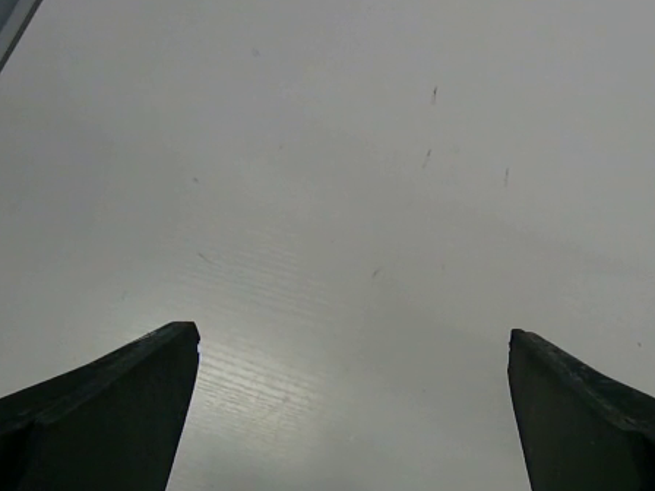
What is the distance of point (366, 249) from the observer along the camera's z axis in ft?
1.327

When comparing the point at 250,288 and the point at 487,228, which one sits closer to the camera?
the point at 250,288

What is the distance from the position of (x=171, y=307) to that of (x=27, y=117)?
16.6 centimetres

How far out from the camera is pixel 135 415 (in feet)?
0.374

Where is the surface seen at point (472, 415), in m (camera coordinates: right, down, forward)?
(0.098, 0.114, 0.374)

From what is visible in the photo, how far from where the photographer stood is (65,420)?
89mm

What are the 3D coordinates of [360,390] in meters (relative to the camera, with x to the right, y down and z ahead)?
(0.022, 0.095, 0.371)

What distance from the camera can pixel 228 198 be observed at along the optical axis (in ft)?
1.330

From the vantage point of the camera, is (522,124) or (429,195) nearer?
(429,195)

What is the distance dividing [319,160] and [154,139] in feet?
0.379

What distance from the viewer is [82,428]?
0.094 metres

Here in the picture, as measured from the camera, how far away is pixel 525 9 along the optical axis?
0.496 m

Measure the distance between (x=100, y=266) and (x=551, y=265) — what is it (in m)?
0.316

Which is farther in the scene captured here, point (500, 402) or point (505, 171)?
point (505, 171)

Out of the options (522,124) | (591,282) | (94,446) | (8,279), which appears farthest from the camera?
(522,124)

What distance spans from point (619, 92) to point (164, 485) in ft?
1.603

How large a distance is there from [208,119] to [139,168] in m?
0.060

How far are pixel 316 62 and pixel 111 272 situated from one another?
0.217 metres

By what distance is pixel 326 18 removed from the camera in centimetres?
46.6

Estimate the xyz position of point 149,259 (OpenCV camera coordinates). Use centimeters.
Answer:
(-11.5, 1.0, 38.5)

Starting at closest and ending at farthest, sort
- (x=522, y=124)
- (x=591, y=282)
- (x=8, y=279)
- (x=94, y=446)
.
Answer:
(x=94, y=446) < (x=8, y=279) < (x=591, y=282) < (x=522, y=124)

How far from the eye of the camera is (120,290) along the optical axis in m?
0.376

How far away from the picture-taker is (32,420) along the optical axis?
8.5 centimetres
